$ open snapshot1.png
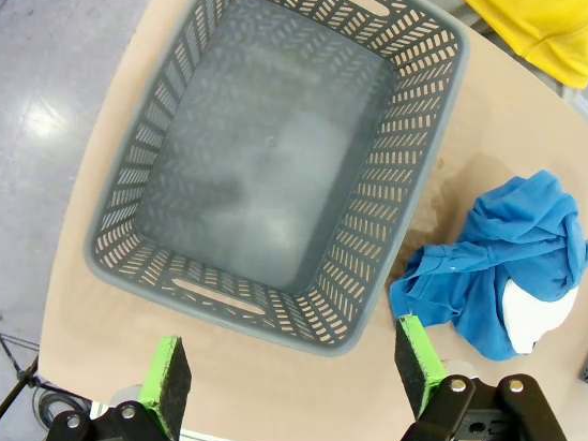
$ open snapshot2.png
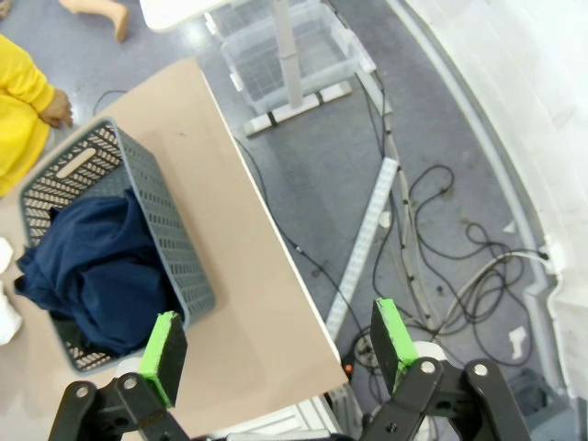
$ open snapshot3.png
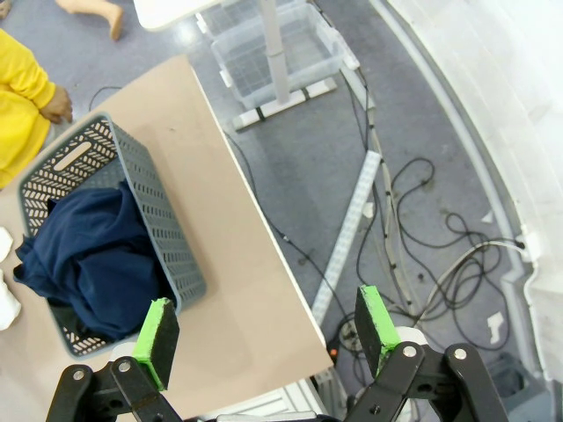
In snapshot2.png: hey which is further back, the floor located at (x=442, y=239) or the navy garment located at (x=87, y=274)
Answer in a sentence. The floor is farther.
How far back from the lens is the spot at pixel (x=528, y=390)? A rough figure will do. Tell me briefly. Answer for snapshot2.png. Close to 45 in.
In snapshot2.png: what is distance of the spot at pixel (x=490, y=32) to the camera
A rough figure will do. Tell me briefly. Maybe 37 in.
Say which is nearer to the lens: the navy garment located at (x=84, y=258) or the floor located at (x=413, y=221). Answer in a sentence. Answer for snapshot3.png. That's the navy garment.
